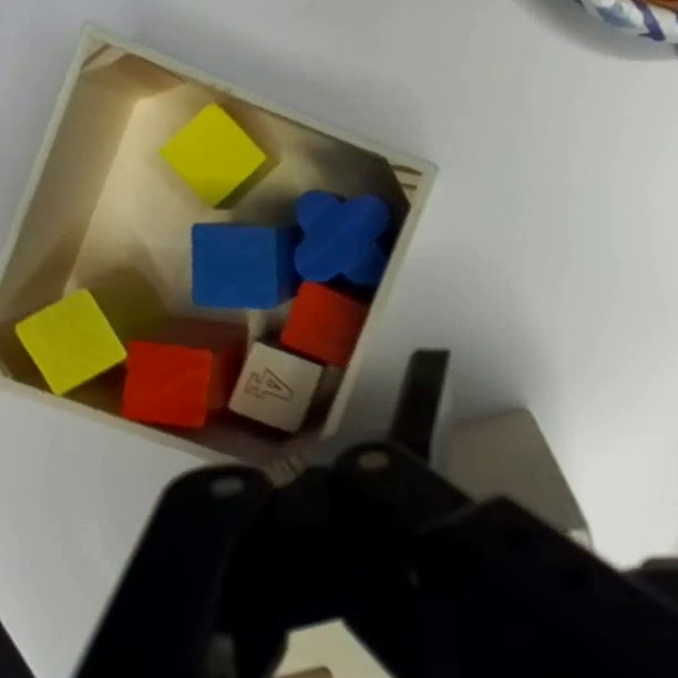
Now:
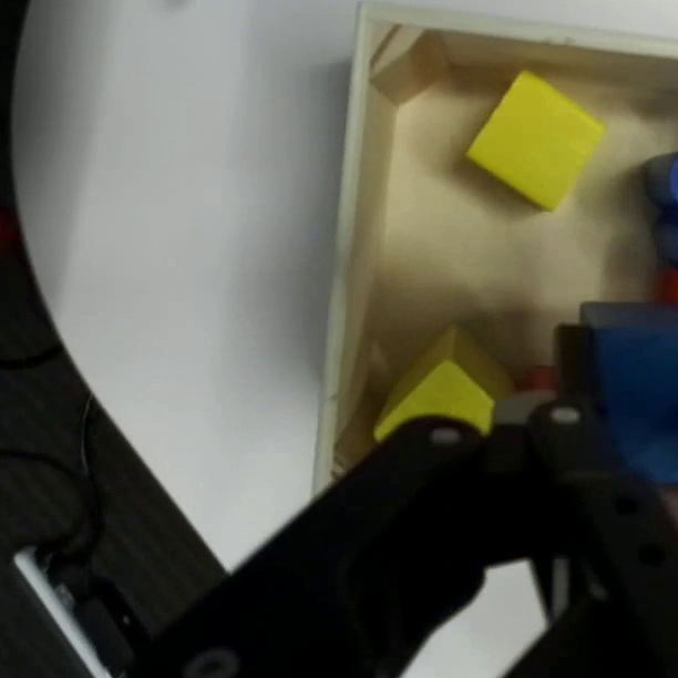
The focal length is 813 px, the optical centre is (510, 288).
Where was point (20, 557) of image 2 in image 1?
out of view
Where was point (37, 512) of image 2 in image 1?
out of view
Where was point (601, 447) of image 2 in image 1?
on the gripper
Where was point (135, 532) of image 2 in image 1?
out of view
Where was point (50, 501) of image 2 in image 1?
out of view
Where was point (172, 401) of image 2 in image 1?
out of view
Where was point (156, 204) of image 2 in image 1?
out of view
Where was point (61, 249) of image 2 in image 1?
out of view
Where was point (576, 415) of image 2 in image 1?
on the gripper
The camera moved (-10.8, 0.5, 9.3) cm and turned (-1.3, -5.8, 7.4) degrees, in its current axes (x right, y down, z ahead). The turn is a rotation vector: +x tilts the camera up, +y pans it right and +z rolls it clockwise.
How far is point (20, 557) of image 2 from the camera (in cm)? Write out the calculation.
Match in image 1: out of view, so can't triangulate
Estimated depth ≈ 102.6 cm
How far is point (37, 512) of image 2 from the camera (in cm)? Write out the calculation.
Match in image 1: out of view, so can't triangulate
Estimated depth ≈ 104.5 cm
